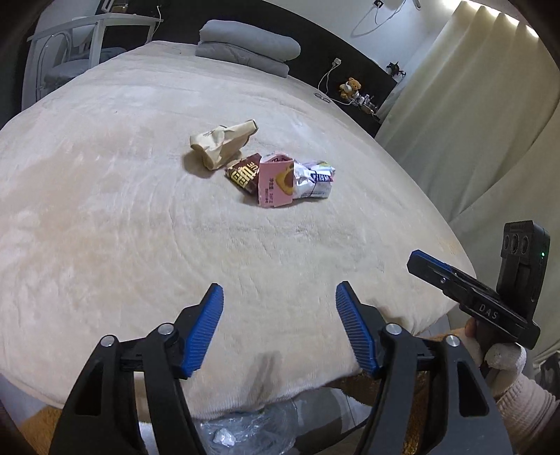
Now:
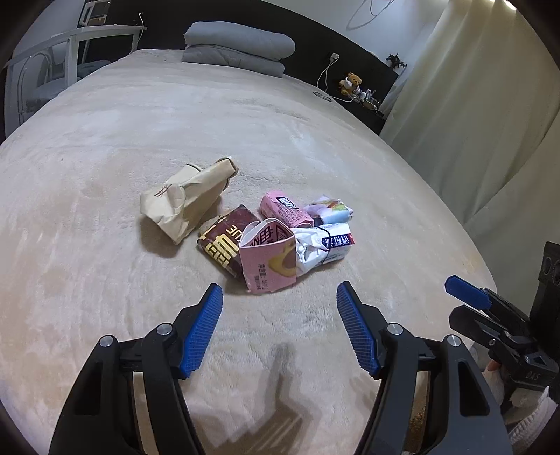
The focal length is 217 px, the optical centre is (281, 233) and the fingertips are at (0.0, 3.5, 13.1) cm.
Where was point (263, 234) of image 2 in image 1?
[273, 160]
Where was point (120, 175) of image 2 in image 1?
[167, 127]
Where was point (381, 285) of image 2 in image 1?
[356, 222]
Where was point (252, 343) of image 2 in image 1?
[259, 236]
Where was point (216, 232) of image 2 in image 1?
[240, 165]
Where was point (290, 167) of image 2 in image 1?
[290, 141]
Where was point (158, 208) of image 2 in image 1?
[205, 142]
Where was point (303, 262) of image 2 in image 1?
[297, 186]
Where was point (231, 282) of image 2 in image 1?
[247, 197]
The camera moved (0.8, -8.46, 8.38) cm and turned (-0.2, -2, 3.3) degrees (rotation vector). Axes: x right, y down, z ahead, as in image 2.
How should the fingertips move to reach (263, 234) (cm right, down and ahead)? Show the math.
Same point in image 1: (273, 160)
Lens distortion: too large to triangulate
Estimated depth ≈ 15.3 cm
Right of the camera = (x - centre x) × depth / focal length = (263 - 281) × 15.3 / 217 = -1.3 cm
Down from the camera = (y - centre y) × depth / focal length = (234 - 233) × 15.3 / 217 = 0.1 cm
Offset = (right, down, depth) - fingertips = (-1.3, 0.1, 15.3) - (0.0, 3.5, 13.1) = (-1.3, -3.4, 2.2) cm
Between the fingers? no
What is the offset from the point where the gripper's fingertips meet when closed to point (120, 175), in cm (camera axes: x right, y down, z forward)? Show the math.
Same point in image 1: (167, 127)
Lens distortion: too large to triangulate
Estimated depth ≈ 18.3 cm
Right of the camera ≈ -17.7 cm
Down from the camera ≈ -6.4 cm
Offset = (right, down, depth) - fingertips = (-17.7, -6.4, 18.3) - (0.0, 3.5, 13.1) = (-17.7, -9.9, 5.2) cm
Between the fingers? no
